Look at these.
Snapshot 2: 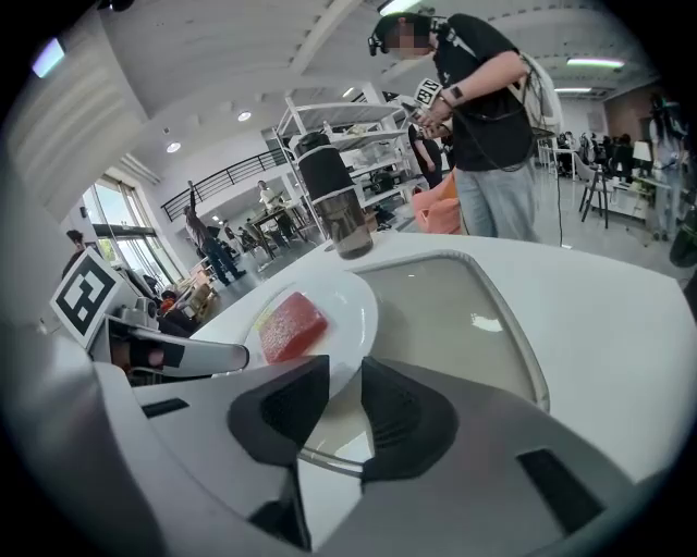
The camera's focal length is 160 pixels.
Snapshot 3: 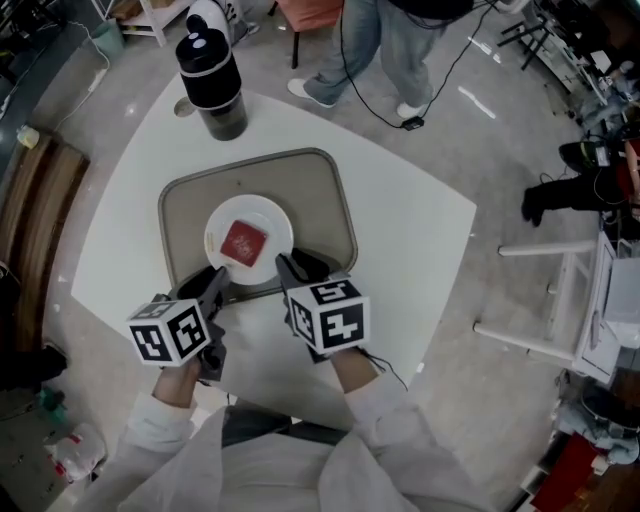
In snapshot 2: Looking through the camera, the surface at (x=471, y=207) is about 0.647m away.
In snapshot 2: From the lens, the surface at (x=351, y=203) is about 0.291m away.
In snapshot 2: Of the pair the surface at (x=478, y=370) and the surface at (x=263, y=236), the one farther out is the surface at (x=263, y=236).
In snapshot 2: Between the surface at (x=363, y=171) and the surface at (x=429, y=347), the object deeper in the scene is the surface at (x=363, y=171).
